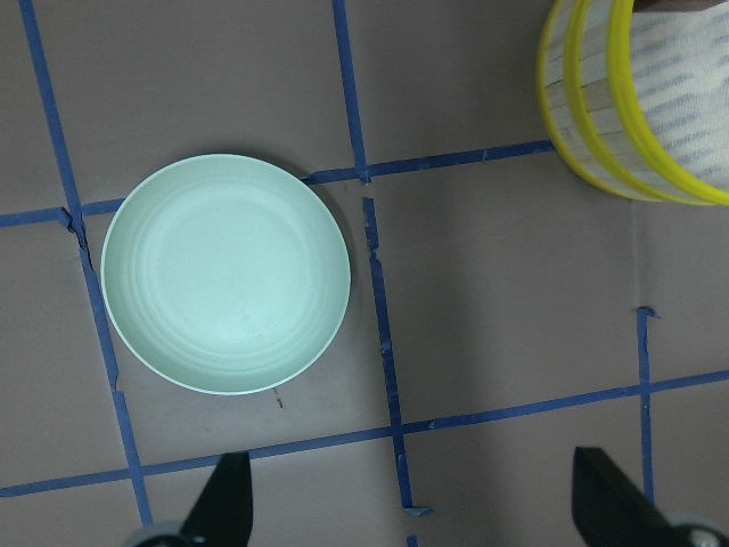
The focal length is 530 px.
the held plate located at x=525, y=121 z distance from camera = Not visible
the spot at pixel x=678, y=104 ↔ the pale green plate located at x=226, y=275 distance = 37.2 cm
